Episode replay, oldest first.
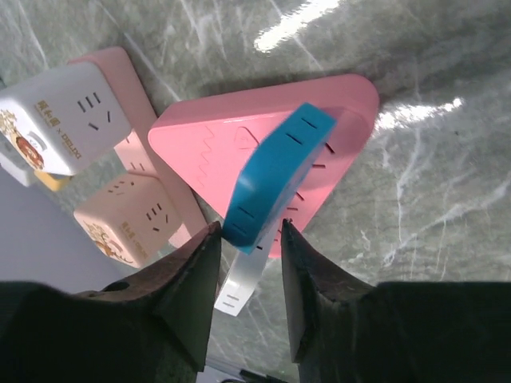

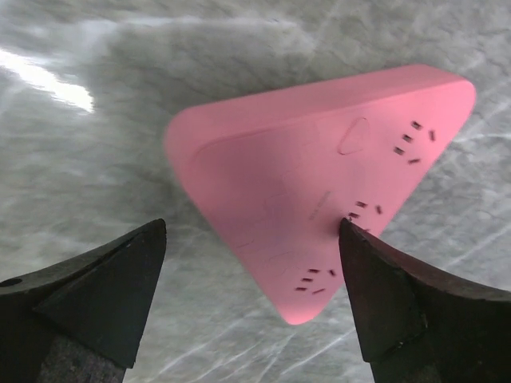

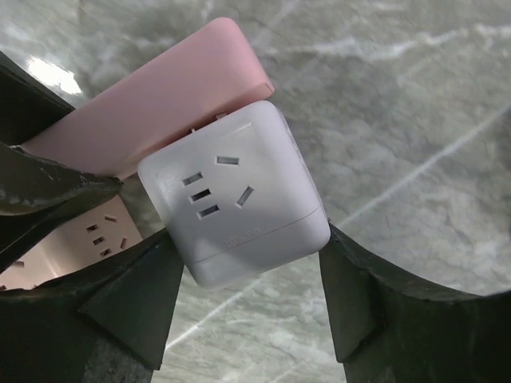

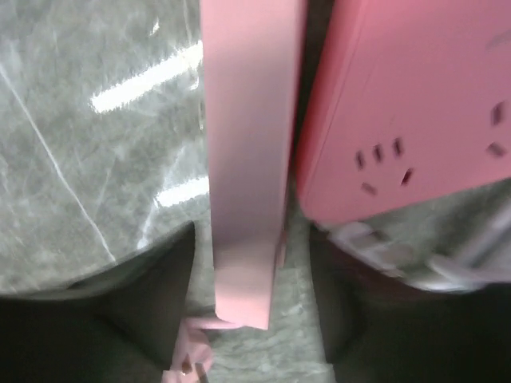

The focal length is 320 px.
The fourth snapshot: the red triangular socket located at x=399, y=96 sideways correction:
right by 2 inches
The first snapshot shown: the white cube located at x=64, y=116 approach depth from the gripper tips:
3 inches
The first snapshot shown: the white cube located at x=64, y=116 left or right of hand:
left
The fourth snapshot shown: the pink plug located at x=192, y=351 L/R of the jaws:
left
